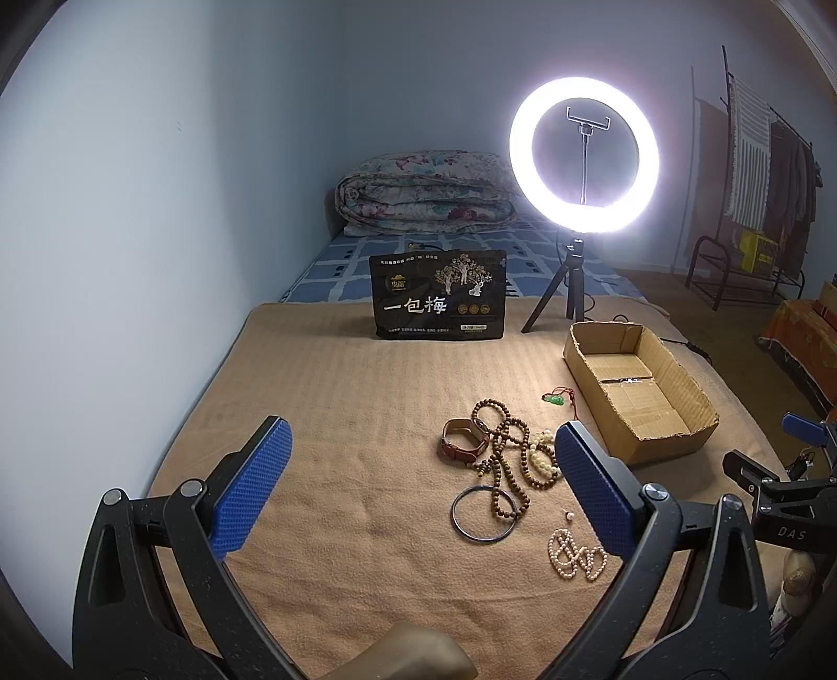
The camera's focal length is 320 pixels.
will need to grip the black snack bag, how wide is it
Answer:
The black snack bag: about 160 millimetres.
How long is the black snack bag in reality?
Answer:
Looks like 236 millimetres.
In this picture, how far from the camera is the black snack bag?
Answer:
Its depth is about 572 millimetres.
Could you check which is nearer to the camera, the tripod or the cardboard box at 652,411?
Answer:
The cardboard box sits closer.
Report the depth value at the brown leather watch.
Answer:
Around 406 millimetres.
